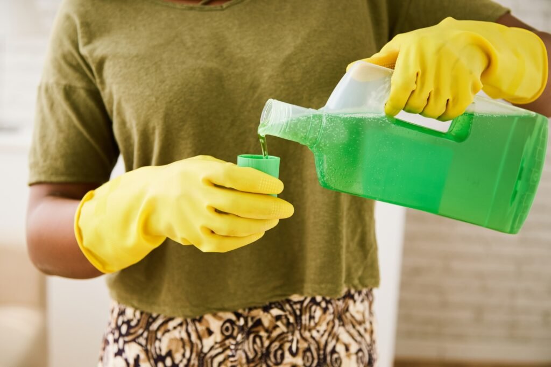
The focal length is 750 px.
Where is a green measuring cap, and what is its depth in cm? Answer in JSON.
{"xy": [260, 163], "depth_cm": 79.5}
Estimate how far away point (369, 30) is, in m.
0.940
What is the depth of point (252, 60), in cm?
90.8
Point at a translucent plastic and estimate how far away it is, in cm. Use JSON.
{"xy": [419, 153], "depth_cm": 80.3}
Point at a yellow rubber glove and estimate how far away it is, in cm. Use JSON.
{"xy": [177, 210], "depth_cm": 81.1}
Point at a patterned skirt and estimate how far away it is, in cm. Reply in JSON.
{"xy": [248, 335], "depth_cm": 93.9}
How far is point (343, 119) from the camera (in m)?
0.791
